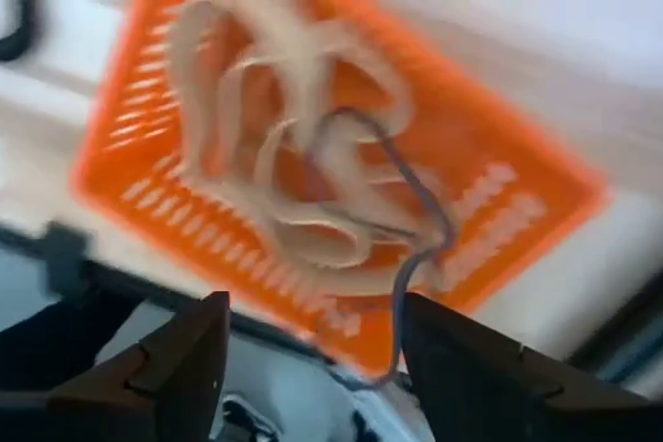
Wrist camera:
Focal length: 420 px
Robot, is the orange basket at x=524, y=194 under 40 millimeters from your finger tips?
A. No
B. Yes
A
